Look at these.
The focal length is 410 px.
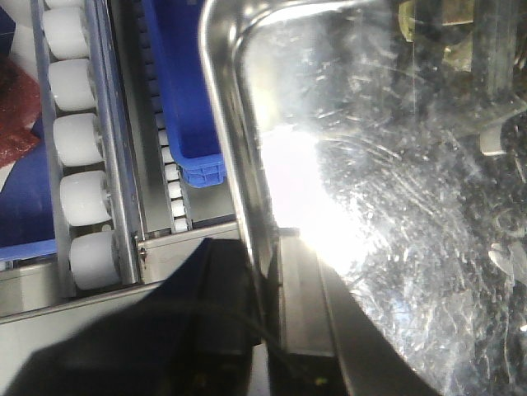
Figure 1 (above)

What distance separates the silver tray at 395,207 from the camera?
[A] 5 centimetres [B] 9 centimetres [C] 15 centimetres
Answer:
C
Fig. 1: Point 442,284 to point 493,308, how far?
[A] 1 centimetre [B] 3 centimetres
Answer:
B
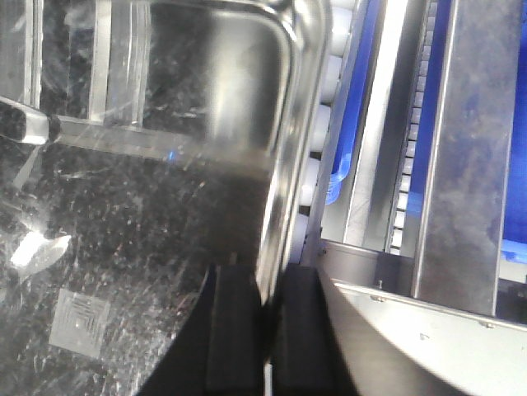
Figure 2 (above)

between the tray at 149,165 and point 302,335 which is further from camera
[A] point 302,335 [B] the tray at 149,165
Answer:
B
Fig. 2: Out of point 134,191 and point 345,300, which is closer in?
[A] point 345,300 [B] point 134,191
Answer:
A
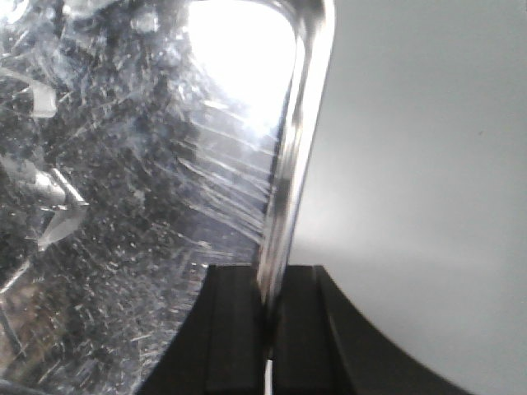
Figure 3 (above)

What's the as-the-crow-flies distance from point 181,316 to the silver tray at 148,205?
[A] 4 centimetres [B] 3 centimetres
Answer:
A
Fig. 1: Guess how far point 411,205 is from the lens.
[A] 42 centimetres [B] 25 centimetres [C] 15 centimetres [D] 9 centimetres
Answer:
C
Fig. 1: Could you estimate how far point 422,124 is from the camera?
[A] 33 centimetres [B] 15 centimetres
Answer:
B
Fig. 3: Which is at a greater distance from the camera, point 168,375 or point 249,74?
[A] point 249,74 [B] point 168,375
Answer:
A
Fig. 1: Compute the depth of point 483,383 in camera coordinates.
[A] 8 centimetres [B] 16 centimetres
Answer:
B
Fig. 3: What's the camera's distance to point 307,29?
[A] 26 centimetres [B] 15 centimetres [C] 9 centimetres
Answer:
B
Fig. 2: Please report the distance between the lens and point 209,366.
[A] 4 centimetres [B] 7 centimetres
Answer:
B
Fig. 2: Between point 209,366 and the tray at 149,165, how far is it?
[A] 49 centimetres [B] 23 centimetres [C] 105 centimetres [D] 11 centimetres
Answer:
D
